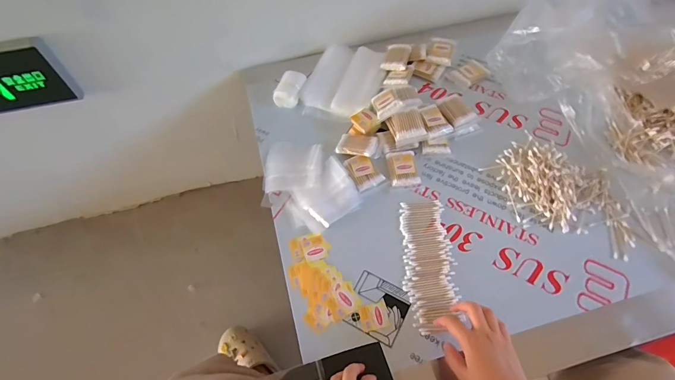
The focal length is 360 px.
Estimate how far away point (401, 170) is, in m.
0.692
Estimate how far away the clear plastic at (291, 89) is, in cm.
80.8
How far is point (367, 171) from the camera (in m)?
0.690
